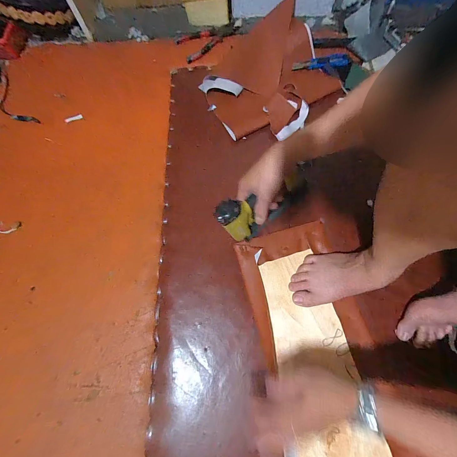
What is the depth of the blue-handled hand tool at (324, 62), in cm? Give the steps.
Edges: (292, 66), (351, 59)
Real size across the view ~ 16.8 cm
Apparent size = sqrt((351 - 292)**2 + (66 - 59)**2) = 59 px
Focal length ~ 240 px
Depth = focal length * real size / apparent size = 240 * 16.8 / 59 = 68.3 cm
